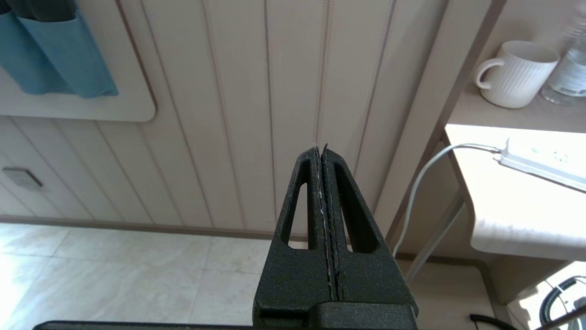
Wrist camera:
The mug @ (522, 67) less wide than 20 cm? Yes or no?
yes

